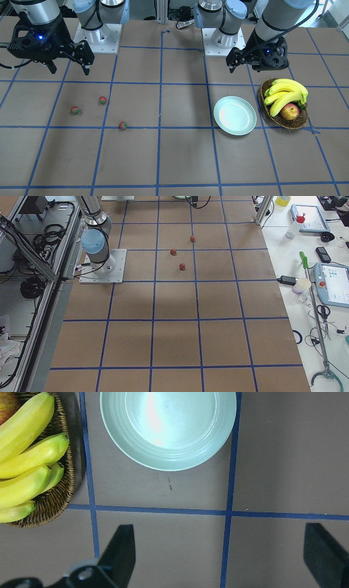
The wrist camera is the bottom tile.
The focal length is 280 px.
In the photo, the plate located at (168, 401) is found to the left of the gripper.
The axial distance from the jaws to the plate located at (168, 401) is 28.3 cm.
